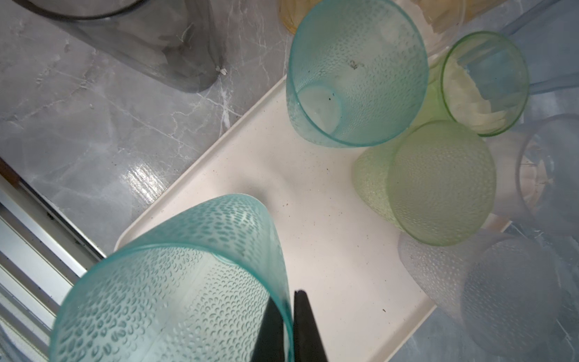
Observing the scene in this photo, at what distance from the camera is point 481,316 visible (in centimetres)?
15.9

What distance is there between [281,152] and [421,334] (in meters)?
0.245

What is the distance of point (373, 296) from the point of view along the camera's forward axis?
0.257m

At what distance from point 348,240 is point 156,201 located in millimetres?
193

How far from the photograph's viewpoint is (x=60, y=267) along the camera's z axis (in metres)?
0.232

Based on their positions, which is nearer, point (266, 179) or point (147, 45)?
point (147, 45)

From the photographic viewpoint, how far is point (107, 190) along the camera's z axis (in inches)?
9.00

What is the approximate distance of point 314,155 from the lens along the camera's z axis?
241 millimetres

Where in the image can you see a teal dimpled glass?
(168, 292)

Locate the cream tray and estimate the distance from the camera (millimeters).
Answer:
(311, 190), 243 millimeters

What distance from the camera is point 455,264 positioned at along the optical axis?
0.548ft

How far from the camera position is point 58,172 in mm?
224

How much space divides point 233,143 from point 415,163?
0.162 metres

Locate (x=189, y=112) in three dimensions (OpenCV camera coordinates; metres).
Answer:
(-0.098, -0.063, 0.230)

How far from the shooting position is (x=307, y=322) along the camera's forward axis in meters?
0.077

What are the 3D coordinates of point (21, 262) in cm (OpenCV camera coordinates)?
(-25.0, 7.1, 22.8)

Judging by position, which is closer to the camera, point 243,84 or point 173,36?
point 173,36

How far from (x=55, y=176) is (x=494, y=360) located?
50.1 cm

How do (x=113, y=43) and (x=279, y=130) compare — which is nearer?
(x=113, y=43)
